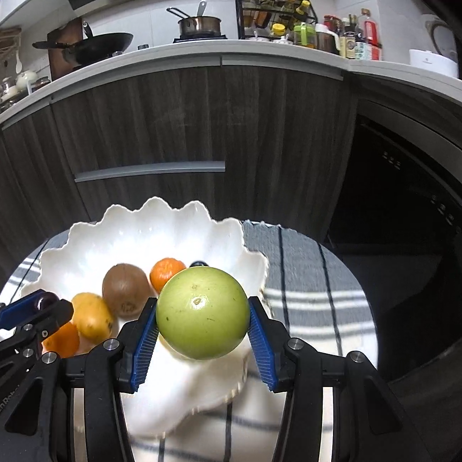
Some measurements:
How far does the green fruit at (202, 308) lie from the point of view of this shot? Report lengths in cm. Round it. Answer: 9
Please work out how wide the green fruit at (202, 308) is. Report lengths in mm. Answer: 43
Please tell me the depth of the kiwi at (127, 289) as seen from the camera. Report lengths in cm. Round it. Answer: 21
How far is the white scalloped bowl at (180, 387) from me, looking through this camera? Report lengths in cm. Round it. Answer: 17
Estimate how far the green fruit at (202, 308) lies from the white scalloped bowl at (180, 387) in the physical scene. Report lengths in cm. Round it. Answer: 14
